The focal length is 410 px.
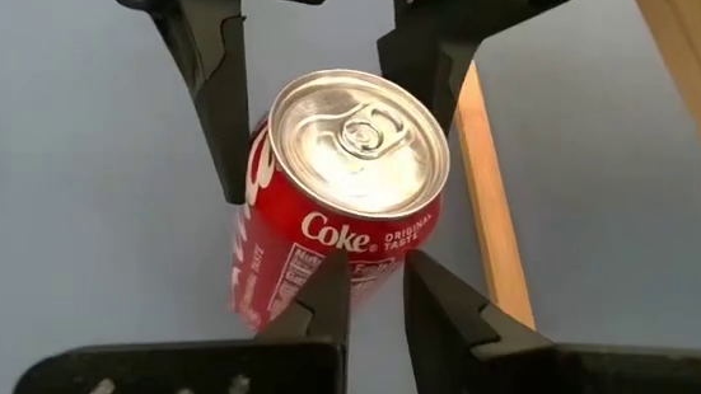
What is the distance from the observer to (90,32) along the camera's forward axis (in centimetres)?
26.1

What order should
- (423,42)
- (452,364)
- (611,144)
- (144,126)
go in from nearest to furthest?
(452,364), (423,42), (144,126), (611,144)

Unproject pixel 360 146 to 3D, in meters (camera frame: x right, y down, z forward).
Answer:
(0.003, -0.013, 0.103)

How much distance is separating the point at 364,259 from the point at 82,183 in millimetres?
174

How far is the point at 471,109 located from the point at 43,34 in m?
0.28

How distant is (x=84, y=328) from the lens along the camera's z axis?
0.17 m

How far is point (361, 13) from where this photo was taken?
0.32 meters

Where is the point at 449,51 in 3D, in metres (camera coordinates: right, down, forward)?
(0.034, -0.050, 0.141)

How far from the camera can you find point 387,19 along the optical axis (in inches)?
12.63

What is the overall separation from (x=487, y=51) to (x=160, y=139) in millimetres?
247

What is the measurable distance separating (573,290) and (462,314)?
0.662ft

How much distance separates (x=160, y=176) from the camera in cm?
21.5

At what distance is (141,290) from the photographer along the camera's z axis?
0.595ft

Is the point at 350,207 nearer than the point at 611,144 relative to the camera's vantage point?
Yes

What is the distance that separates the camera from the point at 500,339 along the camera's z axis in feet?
0.20

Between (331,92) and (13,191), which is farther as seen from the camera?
(13,191)

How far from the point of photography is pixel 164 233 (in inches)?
7.83

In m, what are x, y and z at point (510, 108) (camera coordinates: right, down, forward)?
(0.116, -0.064, 0.297)

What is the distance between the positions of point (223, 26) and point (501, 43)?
283 mm

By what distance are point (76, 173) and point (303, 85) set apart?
165 mm

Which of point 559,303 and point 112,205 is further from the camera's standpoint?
point 559,303

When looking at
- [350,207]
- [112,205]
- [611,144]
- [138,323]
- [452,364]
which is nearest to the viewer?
[452,364]

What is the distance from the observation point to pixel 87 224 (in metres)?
0.19
